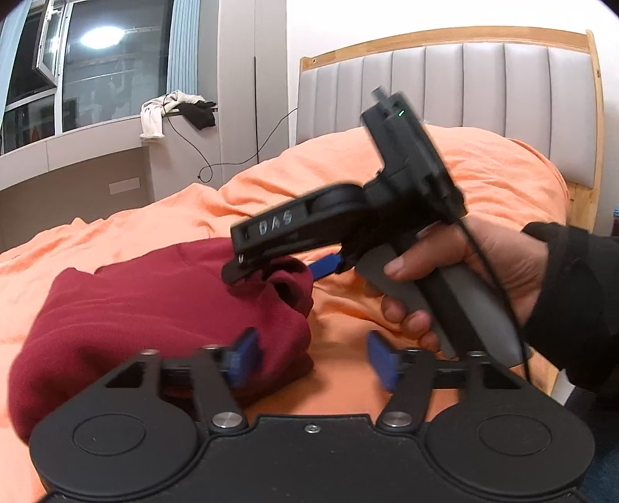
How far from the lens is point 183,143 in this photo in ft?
4.948

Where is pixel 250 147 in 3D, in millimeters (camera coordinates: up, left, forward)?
(787, 431, 1793)

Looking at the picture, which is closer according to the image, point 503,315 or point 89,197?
point 503,315

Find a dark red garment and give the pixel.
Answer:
(127, 310)

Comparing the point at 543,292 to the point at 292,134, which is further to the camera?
the point at 292,134

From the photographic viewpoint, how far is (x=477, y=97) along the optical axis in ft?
2.368

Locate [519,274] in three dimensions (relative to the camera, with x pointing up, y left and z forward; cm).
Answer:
(-0.5, -11.5, 13.4)

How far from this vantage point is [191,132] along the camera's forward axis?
4.964 ft

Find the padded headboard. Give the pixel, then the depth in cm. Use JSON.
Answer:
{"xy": [445, 81], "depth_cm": 79.4}

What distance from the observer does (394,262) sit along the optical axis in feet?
0.529

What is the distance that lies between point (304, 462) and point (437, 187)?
127mm

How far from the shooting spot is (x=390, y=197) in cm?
15.0

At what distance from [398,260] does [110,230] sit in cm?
59.4

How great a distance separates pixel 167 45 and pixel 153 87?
1.432 feet

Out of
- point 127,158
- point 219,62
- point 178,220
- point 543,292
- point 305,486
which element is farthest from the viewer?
point 127,158

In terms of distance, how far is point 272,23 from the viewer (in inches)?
59.20

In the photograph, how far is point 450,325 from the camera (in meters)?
0.151

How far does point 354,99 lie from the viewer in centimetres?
113.8

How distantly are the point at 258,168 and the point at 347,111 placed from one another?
2.412ft
